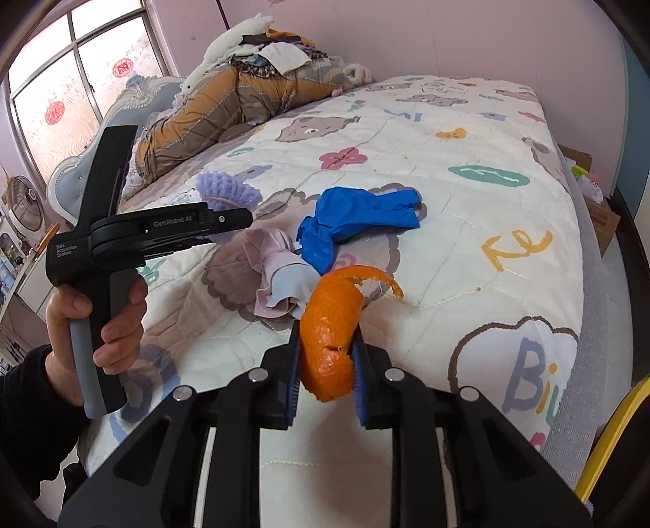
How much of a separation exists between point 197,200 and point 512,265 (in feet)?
1.626

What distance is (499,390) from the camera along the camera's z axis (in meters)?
0.098

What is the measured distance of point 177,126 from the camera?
89.1 cm

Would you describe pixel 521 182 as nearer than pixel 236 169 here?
Yes

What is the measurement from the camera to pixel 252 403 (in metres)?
0.066

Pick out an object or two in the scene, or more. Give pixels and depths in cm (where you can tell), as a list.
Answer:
- bed (467, 171): 25.9 cm
- window (77, 94)

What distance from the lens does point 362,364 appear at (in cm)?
8.8

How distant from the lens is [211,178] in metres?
0.201

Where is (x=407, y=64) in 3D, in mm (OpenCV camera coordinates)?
(491, -1212, 1100)

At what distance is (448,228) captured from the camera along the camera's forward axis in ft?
0.651

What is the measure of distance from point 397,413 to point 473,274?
132 millimetres

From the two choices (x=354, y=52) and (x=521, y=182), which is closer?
(x=521, y=182)

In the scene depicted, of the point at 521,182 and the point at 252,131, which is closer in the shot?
the point at 521,182

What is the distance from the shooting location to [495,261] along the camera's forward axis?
0.526ft

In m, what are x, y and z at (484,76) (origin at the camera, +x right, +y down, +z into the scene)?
(0.870, -1.027, 0.864)

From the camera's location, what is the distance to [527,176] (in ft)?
0.741

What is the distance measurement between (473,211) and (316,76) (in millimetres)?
1264

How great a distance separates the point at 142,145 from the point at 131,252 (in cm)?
123.0
